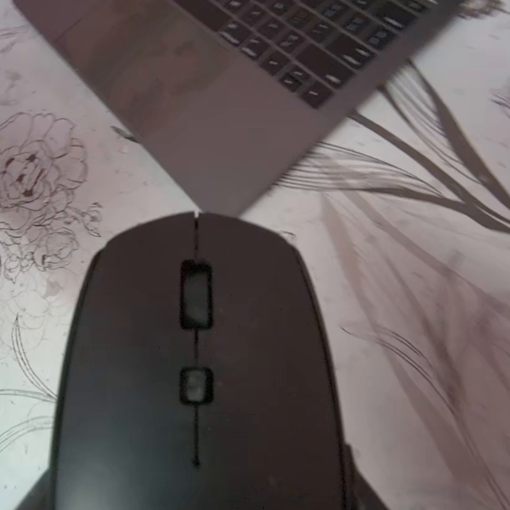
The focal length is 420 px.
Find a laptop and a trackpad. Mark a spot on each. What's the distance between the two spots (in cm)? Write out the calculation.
Laptop: pixel (235, 12), depth ≈ 30.9 cm
Trackpad: pixel (140, 51), depth ≈ 31.9 cm
Difference across the image ≈ 7.5 cm
Depth difference = 31.9 − 30.9 = 1.0 cm
Straight-line distance = √(difference across the image² + depth difference²) = √(7.5² + 1.0²) = 7.6 cm
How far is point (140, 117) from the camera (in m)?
0.296
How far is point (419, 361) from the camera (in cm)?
20.9
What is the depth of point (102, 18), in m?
0.343
